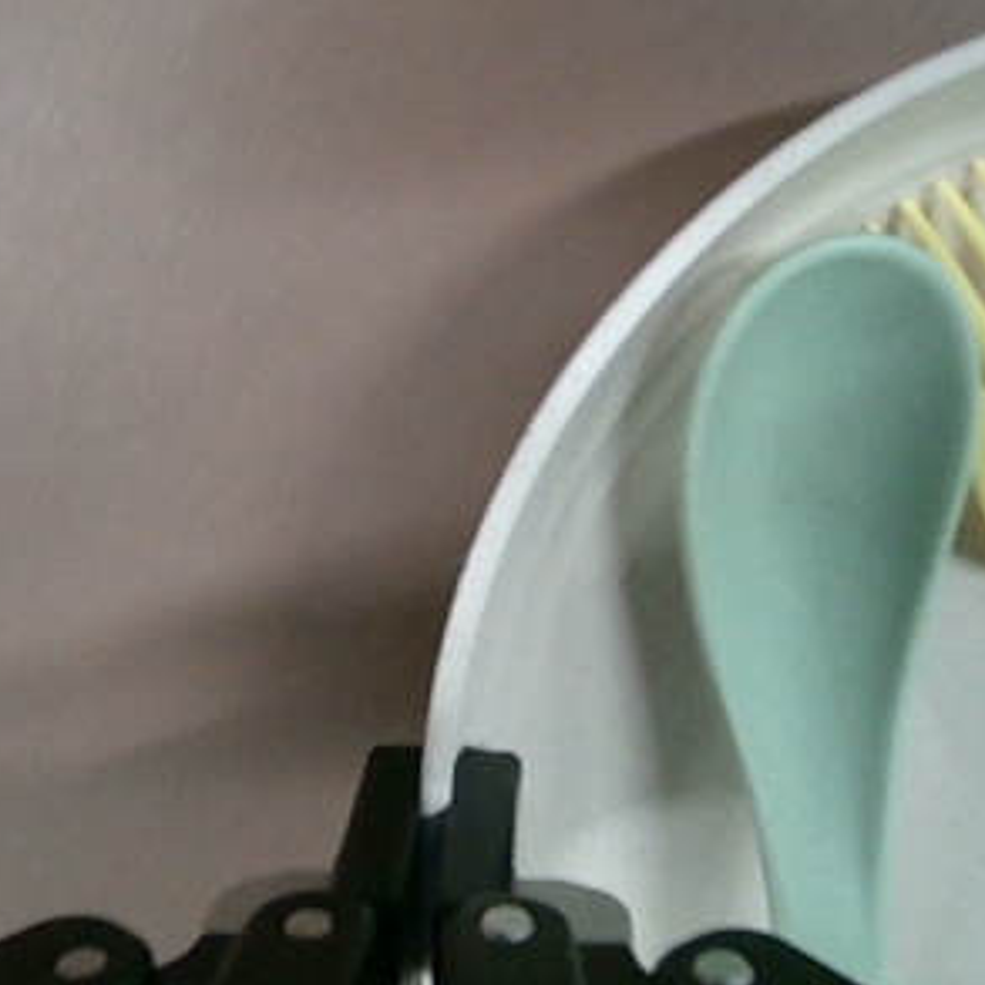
I'm about to grab the grey-green spoon @ (828, 462). How wide is it? In mm, please. Roughly is fine. Just the number.
Answer:
32
Length of the grey-green spoon @ (828, 462) (longest side)? In mm, please. Roughly is fine. Just the number.
Answer:
81
Estimate how far from the lens the grey-green spoon @ (828, 462) is. In mm, please. Roughly is fine. Just the number.
Answer:
170
